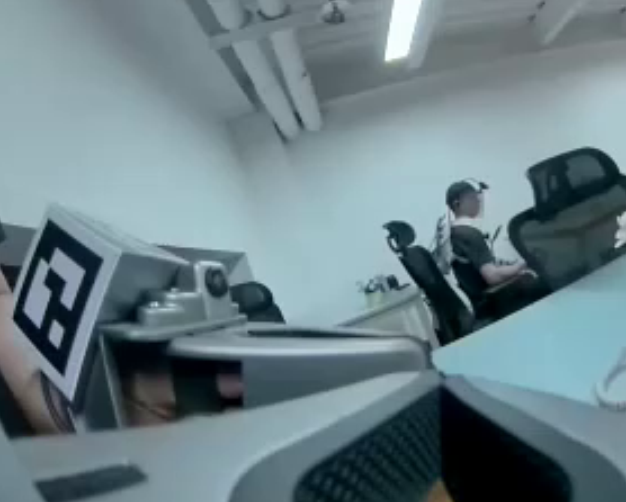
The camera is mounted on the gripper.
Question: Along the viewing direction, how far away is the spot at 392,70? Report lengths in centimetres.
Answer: 309.6 cm

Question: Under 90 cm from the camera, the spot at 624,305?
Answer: yes

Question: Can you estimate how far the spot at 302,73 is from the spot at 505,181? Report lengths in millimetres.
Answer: 2093 mm

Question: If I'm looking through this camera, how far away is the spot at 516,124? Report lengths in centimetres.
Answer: 281.0 cm

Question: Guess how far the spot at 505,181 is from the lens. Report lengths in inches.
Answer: 111.8 in

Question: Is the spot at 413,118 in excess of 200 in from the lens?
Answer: no

